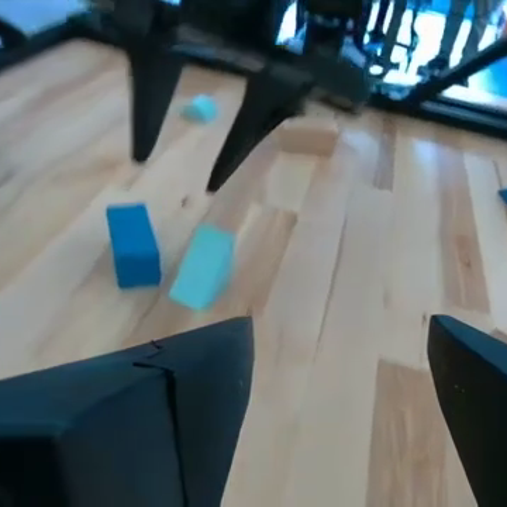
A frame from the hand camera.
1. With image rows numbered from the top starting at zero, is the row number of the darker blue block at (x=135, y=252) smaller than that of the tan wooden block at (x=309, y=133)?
no
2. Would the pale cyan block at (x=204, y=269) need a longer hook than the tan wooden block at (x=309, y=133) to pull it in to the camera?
no
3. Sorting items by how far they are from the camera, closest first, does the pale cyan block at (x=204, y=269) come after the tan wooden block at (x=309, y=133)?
no
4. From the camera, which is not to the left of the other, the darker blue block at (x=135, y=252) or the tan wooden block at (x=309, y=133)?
the tan wooden block
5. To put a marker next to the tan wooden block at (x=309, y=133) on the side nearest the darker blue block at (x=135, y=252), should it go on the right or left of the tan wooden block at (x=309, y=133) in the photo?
left
